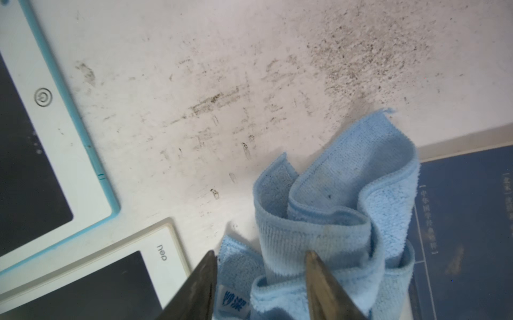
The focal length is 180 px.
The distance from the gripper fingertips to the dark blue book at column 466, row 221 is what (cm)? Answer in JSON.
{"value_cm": 16.0}
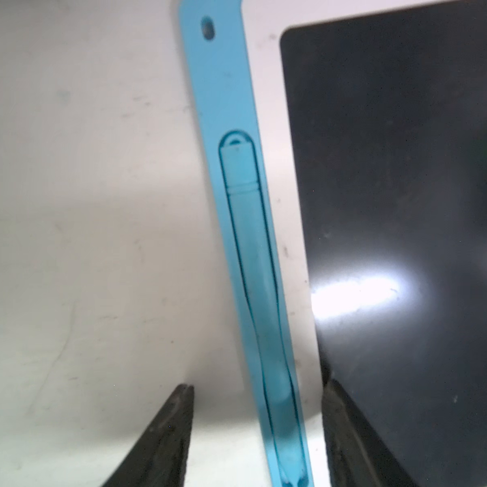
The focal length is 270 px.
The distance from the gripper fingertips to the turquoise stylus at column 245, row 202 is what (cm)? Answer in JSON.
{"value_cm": 6.3}
